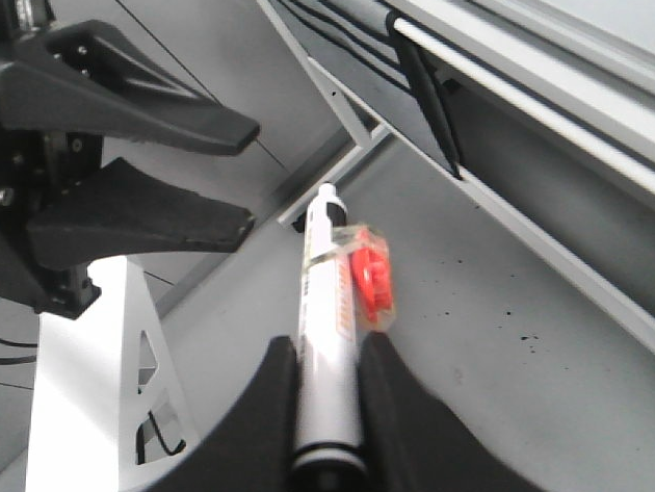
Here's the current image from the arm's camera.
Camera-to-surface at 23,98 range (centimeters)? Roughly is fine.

16cm from the camera.

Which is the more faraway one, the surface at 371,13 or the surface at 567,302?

The more distant is the surface at 567,302.

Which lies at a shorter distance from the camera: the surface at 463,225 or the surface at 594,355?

I'd say the surface at 594,355.

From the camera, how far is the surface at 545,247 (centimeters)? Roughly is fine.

It's about 61cm away.

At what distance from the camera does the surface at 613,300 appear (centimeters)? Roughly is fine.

The camera is 55cm from the surface at 613,300.

